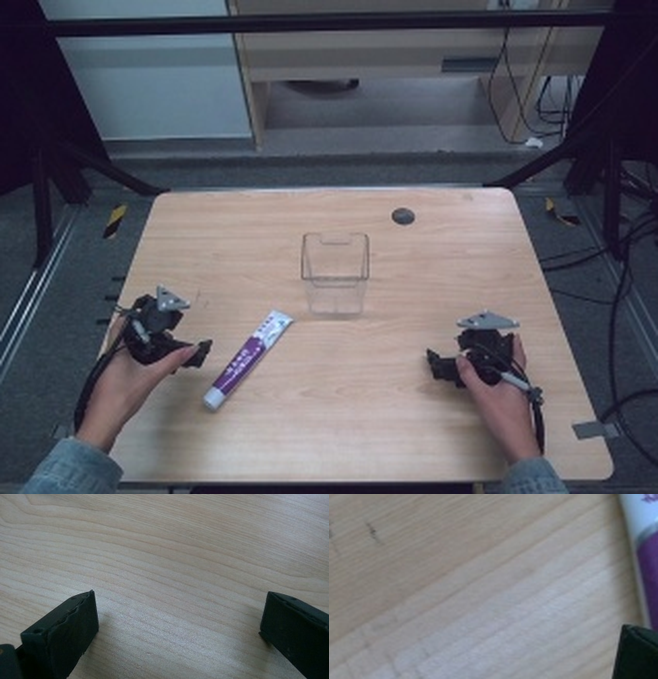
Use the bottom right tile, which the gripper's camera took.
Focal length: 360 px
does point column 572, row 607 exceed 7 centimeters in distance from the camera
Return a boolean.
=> True
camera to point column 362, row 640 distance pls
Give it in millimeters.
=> Around 159 millimeters
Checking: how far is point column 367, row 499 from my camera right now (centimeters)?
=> Around 19.0 centimeters
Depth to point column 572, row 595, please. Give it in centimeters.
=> Around 17.2 centimeters
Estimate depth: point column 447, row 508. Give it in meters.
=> Around 0.188 meters
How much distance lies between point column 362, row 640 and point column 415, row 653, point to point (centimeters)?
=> Around 2.6 centimeters
